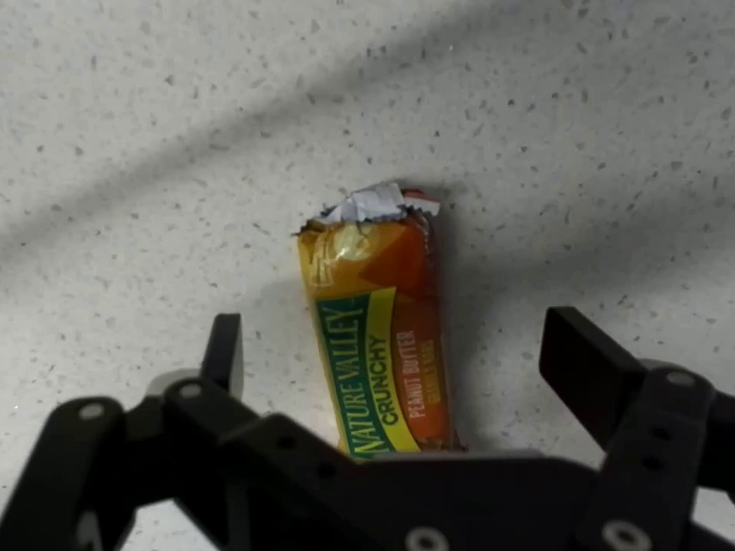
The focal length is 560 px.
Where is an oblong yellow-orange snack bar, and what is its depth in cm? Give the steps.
Location: (369, 265)
Endpoints: (316, 327), (439, 317)
Apparent size = √((439 − 316)² + (327 − 317)²) = 123 px
True size ≈ 3.8 cm
Distance from the camera = focal length × true size / apparent size = 560 × 3.8 / 123 = 17.3 cm
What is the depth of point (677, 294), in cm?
20.1
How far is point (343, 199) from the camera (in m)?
0.181
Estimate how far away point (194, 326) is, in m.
0.201
